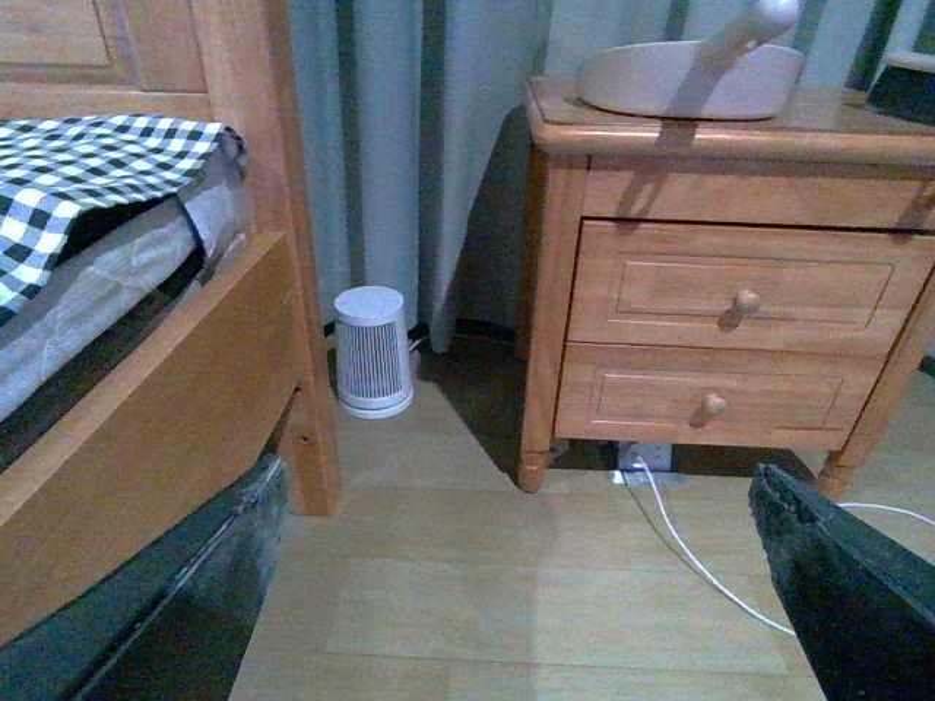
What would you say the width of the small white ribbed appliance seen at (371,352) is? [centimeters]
Approx. 12.4 cm.

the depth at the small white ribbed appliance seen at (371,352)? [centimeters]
Approx. 94.5 cm.

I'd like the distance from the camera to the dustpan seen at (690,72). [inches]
Approx. 21.9 in.

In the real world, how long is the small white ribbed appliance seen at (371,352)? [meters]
Approx. 0.226 m.

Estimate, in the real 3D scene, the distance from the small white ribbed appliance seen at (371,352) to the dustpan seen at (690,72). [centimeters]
Approx. 59.8 cm.

